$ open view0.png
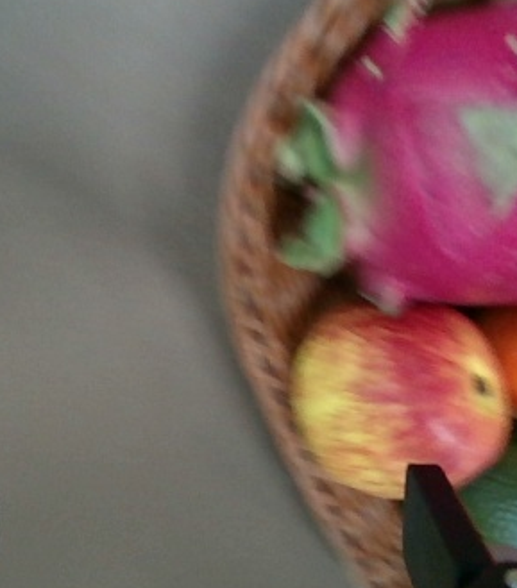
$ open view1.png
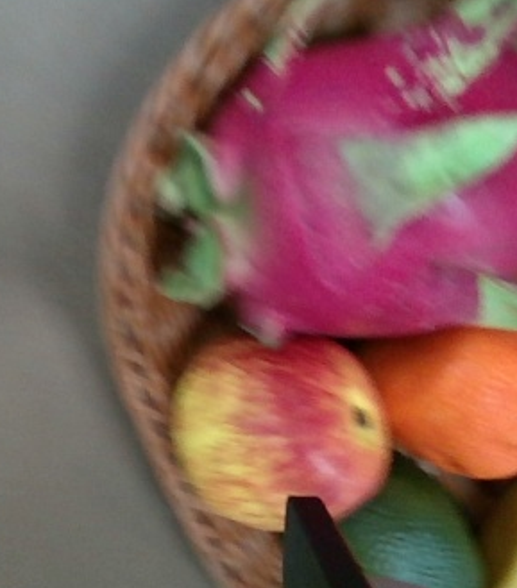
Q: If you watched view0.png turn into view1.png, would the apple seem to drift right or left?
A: Left
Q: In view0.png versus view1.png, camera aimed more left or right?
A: Left
